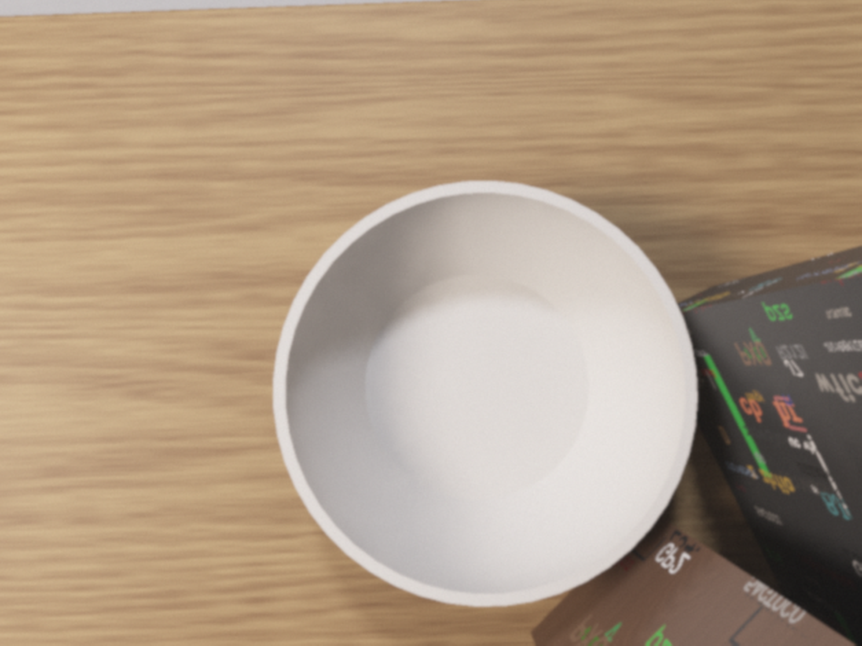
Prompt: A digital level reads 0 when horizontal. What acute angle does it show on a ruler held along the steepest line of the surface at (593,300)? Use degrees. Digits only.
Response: 50

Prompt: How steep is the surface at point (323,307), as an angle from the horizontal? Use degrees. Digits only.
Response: 65

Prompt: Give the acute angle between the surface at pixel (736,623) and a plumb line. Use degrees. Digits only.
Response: 0

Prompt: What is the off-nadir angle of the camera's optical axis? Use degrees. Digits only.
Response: 3

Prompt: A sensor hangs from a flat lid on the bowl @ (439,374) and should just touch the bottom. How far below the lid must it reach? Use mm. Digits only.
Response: 37

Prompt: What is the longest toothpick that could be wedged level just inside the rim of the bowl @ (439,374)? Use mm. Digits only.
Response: 131

